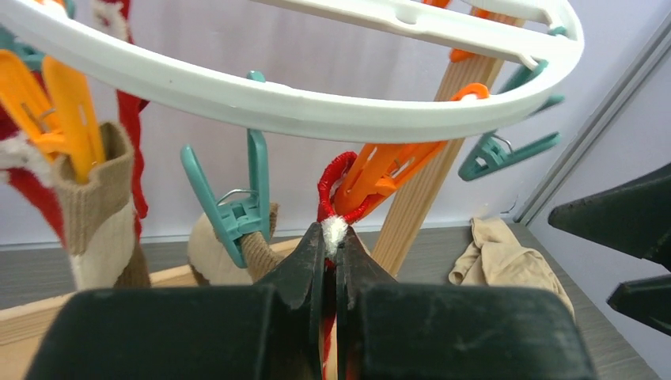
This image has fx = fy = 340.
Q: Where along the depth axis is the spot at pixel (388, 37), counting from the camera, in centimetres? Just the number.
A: 46.4
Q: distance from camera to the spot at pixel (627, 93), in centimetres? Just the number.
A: 62.2
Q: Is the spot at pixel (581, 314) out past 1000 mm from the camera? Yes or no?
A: no
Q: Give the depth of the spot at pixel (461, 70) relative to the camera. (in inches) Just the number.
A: 12.5
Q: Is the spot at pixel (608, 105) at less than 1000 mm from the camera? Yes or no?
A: yes
